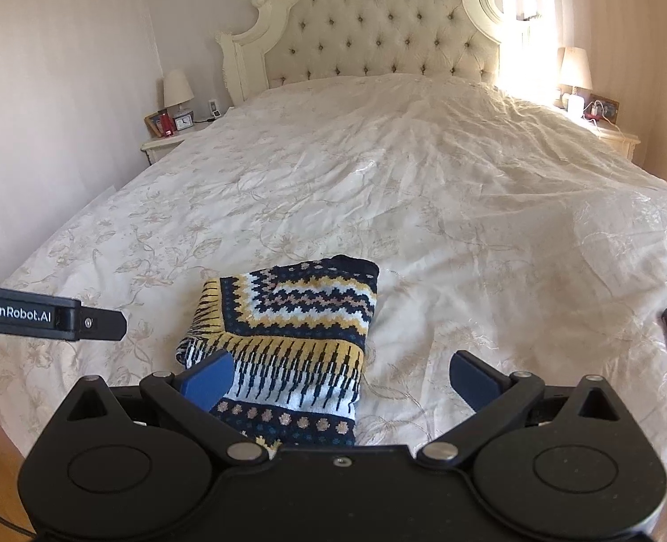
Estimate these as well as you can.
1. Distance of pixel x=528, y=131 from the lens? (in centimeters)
92.8 cm.
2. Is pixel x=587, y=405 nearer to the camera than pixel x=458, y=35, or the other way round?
Pixel x=587, y=405.
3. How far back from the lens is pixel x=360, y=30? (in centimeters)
144.4 cm.
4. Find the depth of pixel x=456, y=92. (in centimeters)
128.0 cm.
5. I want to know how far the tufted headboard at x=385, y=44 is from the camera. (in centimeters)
147.1 cm.
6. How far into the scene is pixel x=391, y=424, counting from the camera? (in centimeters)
29.3 cm.
